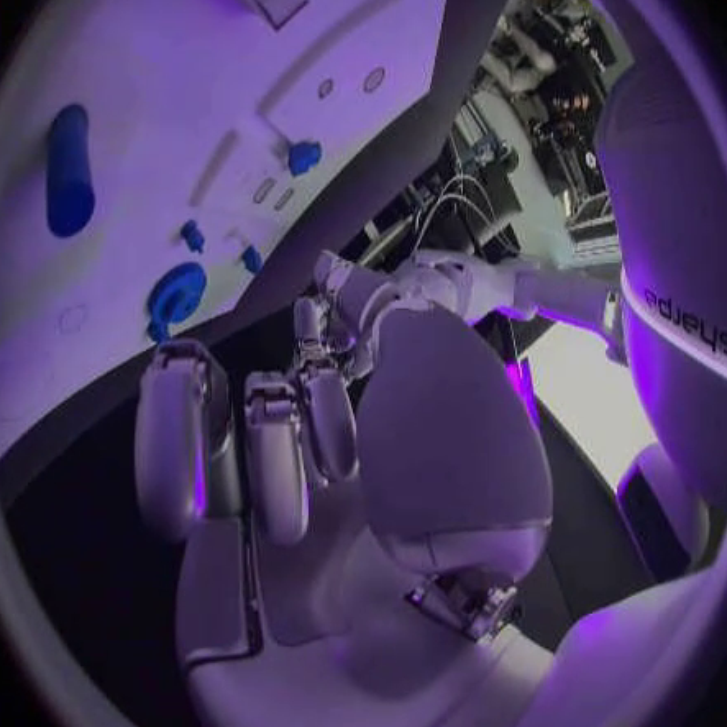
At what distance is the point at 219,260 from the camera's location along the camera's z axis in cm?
19.3

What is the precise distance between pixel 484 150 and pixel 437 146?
981 mm

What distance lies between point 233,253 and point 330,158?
5.32 inches

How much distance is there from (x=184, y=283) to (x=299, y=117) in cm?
14.4

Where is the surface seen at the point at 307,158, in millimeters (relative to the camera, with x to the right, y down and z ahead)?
(-43, -126, 138)

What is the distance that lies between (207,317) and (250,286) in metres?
0.086

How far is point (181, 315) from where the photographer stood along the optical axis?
0.166m

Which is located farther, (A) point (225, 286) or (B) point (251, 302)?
(B) point (251, 302)

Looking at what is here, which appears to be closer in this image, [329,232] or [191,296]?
[191,296]

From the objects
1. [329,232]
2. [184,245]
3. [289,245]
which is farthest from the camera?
[329,232]

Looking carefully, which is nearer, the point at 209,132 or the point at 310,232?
the point at 209,132

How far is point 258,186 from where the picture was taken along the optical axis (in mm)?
147

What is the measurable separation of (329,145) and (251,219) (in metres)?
0.096

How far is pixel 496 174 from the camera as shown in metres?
1.027

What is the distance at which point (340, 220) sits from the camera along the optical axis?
412mm

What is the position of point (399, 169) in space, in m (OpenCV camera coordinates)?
(0.076, -0.324, 0.389)

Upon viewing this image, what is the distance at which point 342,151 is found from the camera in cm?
19.8

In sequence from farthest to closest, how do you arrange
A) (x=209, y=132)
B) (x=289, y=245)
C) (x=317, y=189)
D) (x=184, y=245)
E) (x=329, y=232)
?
(x=329, y=232) > (x=289, y=245) > (x=317, y=189) > (x=184, y=245) > (x=209, y=132)

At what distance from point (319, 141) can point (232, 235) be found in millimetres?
110

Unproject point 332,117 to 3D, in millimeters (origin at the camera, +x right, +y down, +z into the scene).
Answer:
(-26, -162, 137)

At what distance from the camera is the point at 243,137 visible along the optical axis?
10.0cm

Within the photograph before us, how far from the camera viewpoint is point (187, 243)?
0.126 meters

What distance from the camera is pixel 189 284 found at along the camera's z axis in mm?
157
